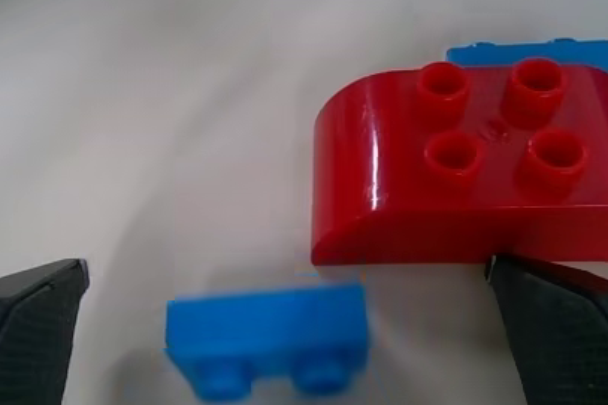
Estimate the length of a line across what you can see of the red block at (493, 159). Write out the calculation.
Real span ≈ 3.1 cm
Edge pixels: (493, 68), (495, 253)
Span in pixels = √((495 - 493)² + (253 - 68)²) = 185 px
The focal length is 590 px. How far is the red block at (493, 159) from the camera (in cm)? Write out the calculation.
Depth = focal length · real span / span in pixels = 590 · 3.1 / 185 = 9.9 cm
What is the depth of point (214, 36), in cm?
14.1
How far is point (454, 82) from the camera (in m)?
0.095
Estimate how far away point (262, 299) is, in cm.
8.8
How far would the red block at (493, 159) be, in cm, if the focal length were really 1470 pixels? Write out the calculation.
Depth = focal length · real span / span in pixels = 1470 · 3.1 / 185 = 24.6 cm
